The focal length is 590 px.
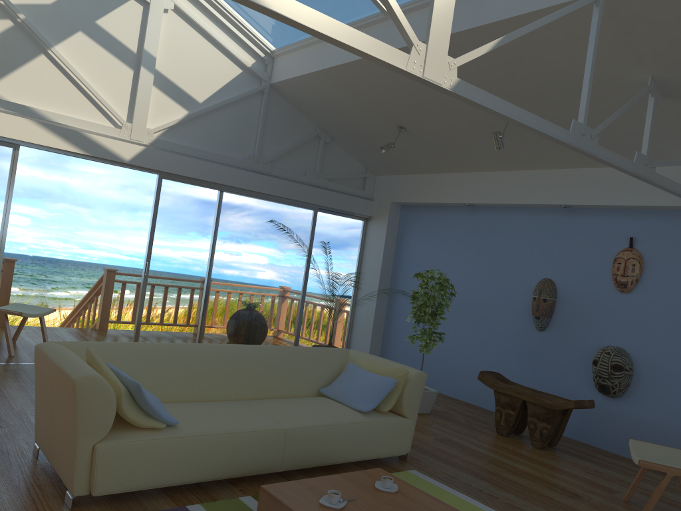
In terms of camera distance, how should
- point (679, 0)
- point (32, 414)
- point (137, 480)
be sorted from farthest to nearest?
point (32, 414), point (679, 0), point (137, 480)

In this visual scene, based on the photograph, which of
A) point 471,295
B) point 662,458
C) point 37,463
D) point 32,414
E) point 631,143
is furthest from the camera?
point 471,295

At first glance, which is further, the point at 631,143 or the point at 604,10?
the point at 631,143

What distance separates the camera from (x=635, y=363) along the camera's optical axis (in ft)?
17.1

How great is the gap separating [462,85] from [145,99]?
3.96 metres

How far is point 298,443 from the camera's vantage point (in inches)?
138

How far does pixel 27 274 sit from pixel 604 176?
10.4 m

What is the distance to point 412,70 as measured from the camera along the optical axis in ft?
8.89

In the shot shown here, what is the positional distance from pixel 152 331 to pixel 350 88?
128 inches

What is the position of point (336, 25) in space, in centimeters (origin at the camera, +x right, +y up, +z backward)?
(-2, 94, -242)

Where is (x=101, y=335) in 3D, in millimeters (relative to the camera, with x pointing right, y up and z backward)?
(-3023, -1005, -7457)

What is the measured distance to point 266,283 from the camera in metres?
6.97

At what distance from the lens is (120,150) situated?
5.73 meters

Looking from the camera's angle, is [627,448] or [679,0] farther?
[627,448]

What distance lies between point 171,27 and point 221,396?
4.03 m

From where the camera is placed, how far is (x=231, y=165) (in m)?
6.54

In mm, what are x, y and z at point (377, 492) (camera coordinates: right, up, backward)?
(187, -1199, -2984)

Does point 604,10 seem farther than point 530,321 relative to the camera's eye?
No

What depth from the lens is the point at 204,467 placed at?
313 centimetres

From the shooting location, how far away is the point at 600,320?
550cm

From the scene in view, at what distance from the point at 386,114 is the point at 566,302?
2.66 meters

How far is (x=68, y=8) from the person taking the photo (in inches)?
214

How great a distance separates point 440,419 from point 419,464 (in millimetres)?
1454
